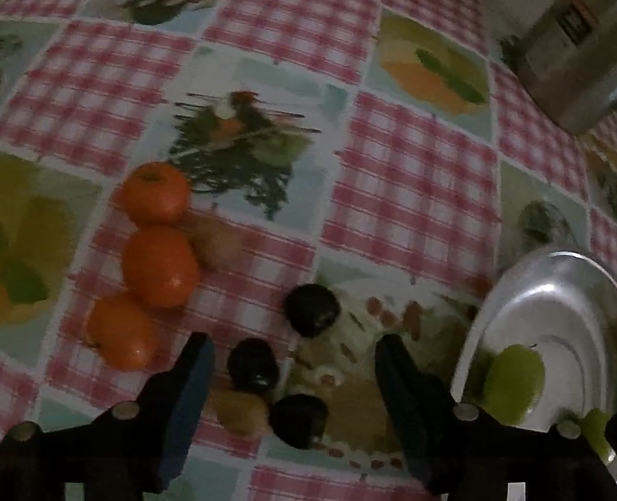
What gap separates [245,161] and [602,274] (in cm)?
28.1

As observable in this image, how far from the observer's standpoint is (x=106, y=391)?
16.1cm

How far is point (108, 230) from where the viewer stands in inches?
7.25

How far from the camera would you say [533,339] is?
224 mm

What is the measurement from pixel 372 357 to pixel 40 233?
0.677ft

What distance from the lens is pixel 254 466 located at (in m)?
0.168

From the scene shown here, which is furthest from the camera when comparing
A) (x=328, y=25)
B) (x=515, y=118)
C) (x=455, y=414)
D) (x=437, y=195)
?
(x=515, y=118)

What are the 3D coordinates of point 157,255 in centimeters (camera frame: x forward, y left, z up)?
(15.4, 6.7, -0.2)

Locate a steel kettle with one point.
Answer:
[607,39]

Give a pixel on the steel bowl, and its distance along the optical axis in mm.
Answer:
[583,265], 219 mm

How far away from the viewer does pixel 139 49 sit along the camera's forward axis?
0.219 m

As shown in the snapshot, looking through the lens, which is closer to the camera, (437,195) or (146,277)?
(146,277)

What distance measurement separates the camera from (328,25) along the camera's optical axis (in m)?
0.259

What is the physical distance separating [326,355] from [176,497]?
11.5cm

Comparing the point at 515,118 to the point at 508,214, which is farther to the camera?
the point at 515,118

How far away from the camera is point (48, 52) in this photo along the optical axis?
0.666 ft

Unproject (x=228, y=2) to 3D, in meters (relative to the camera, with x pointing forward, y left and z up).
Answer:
(0.247, 0.064, 0.206)

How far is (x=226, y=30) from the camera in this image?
238 millimetres

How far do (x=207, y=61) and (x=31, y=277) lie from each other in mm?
185
